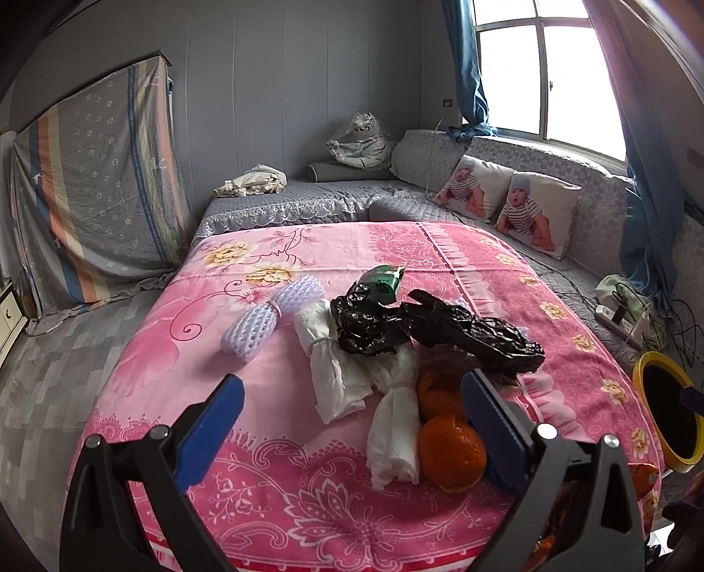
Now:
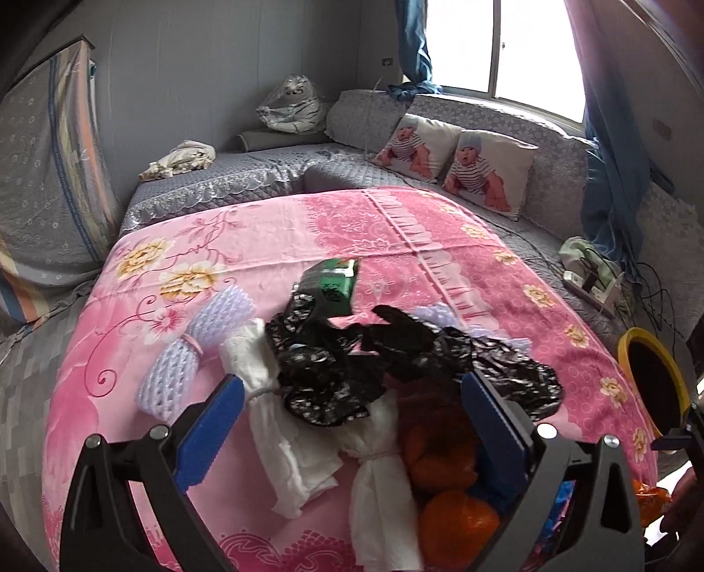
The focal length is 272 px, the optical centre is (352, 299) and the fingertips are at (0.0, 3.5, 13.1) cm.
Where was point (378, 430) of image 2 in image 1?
[401, 368]
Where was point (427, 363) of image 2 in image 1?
[441, 325]
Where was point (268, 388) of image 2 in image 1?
[328, 337]
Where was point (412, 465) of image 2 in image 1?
[421, 394]
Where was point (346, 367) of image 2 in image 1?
[385, 330]
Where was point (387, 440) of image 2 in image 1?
[406, 375]
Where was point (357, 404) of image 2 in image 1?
[388, 345]
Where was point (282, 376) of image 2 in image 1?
[339, 329]
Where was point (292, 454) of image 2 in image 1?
[339, 367]
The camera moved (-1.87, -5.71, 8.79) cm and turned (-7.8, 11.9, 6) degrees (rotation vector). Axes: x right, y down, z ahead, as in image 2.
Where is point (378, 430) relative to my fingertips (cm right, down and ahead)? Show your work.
In image 1: (401, 368)
Lens distortion: too large to triangulate
Depth ~ 15.6 cm
Right of the camera ~ 1.6 cm
Down from the camera ~ 8.2 cm
From the fingertips = (right, down, depth) - fingertips = (1.6, 8.2, 15.6) - (0.0, 3.5, 13.1) = (1.6, 4.7, 2.5) cm
If I closed now, would that point be between the fingertips? no
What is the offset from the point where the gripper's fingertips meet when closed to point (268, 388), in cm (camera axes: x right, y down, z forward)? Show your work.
In image 1: (328, 337)
Lens distortion: too large to triangulate
Depth ~ 18.4 cm
Right of the camera ~ -6.2 cm
Down from the camera ~ 6.5 cm
From the fingertips = (right, down, depth) - fingertips = (-6.2, 6.5, 18.4) - (0.0, 3.5, 13.1) = (-6.2, 3.0, 5.3) cm
If I closed now, would that point be between the fingertips? no
